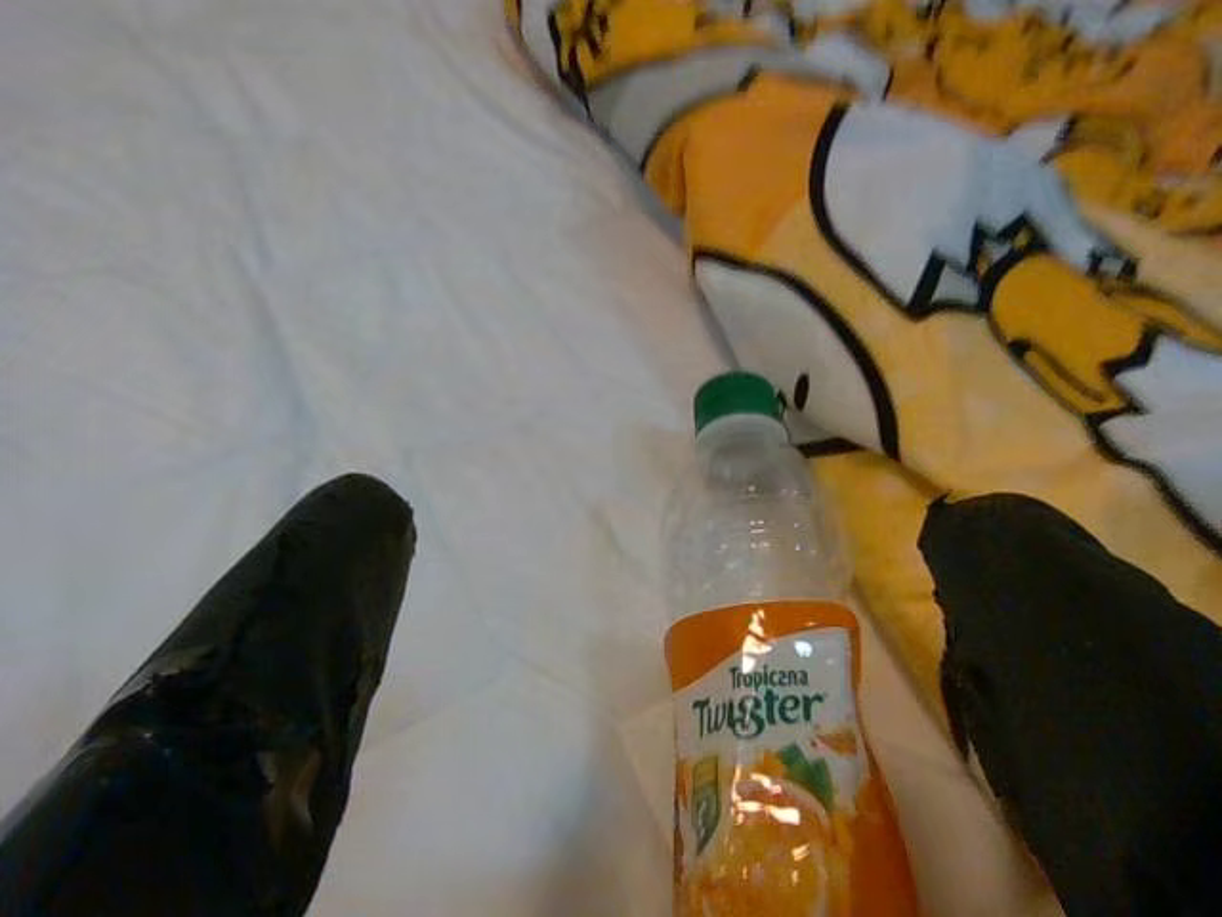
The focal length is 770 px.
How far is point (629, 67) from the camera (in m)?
0.370
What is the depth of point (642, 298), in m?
0.332
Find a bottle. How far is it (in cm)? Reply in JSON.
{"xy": [787, 831], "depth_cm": 16.6}
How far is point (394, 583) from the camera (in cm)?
9.1
